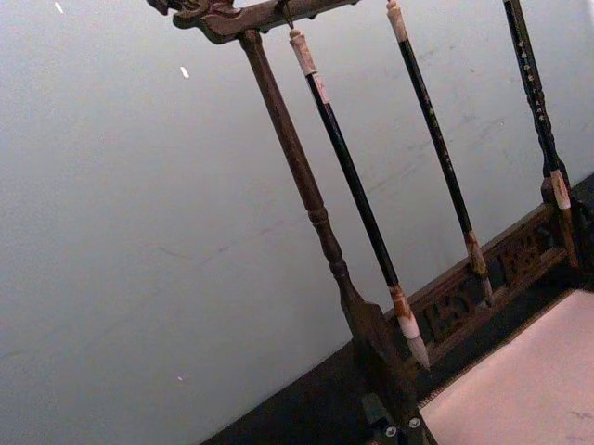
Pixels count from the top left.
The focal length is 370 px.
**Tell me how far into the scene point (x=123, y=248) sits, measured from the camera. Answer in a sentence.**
From the lens, point (x=123, y=248) is about 345 millimeters away.

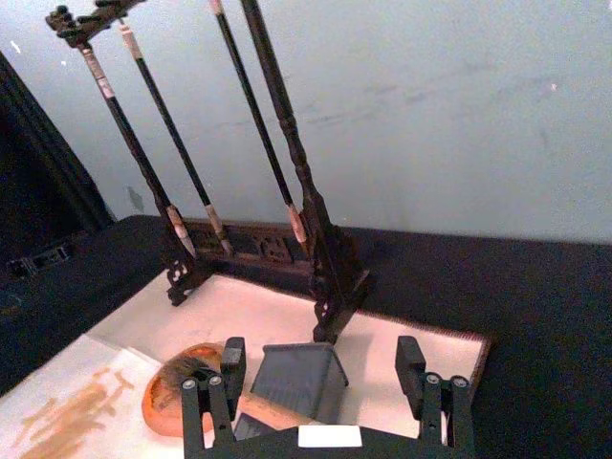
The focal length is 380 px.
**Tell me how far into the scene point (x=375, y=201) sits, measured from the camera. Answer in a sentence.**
From the lens, point (x=375, y=201) is about 499 millimeters away.

